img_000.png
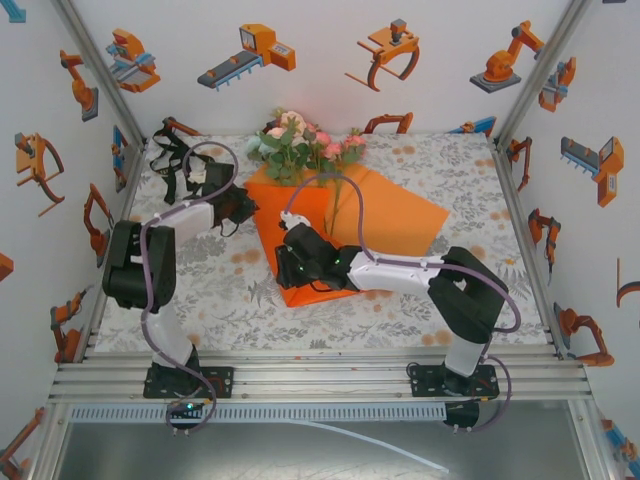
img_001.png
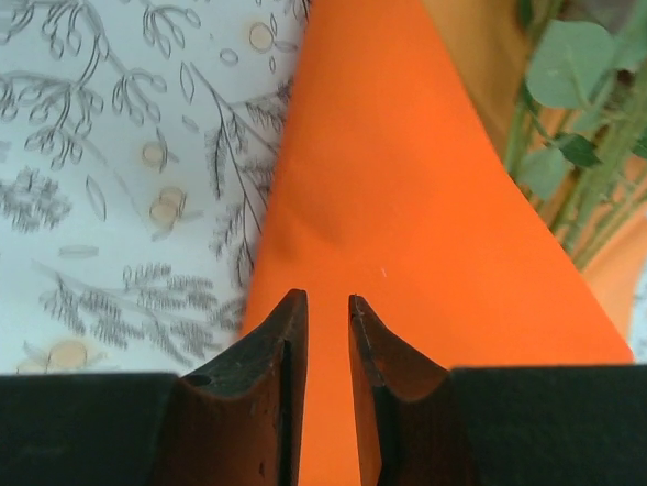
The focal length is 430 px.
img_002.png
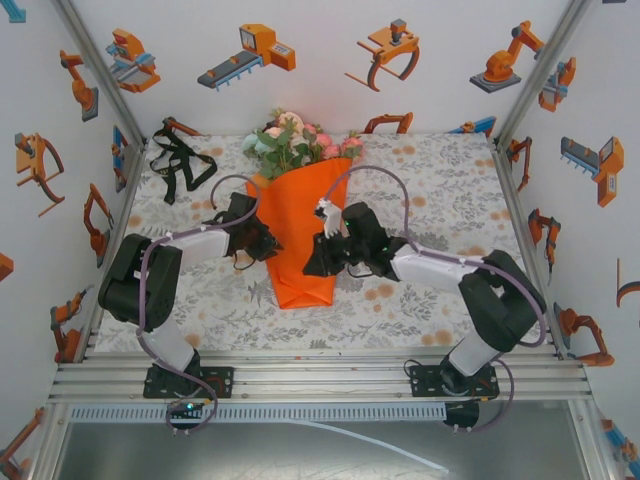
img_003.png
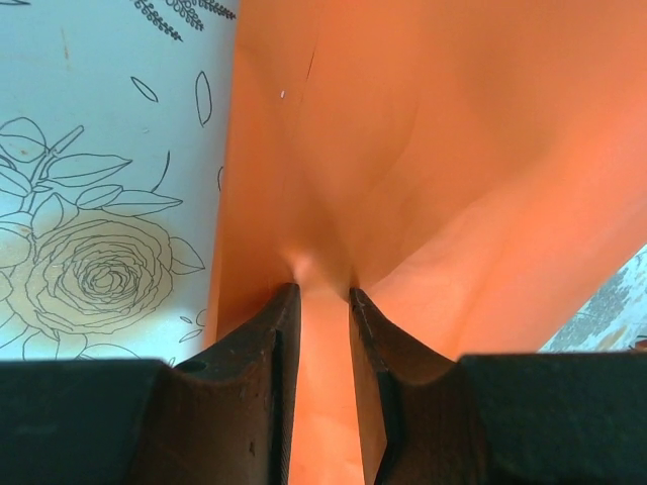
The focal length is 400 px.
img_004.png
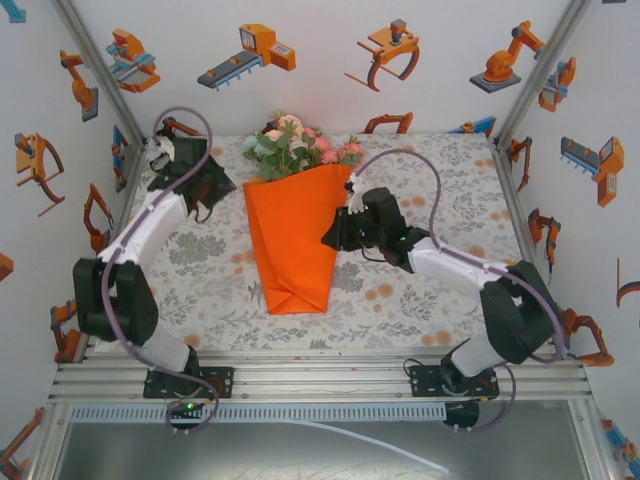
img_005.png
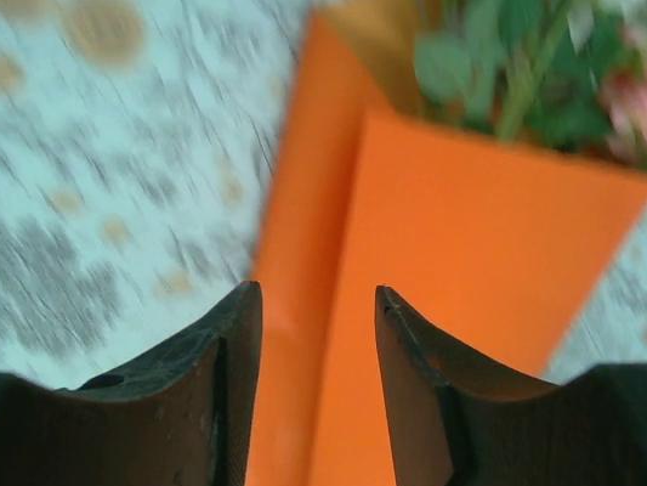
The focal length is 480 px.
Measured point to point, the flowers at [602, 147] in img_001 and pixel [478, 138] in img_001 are 57 mm apart.
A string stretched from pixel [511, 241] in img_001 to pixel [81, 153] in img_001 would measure 199 mm.
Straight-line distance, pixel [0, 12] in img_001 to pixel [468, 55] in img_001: 173 mm.
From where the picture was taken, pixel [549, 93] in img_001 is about 173 mm away.
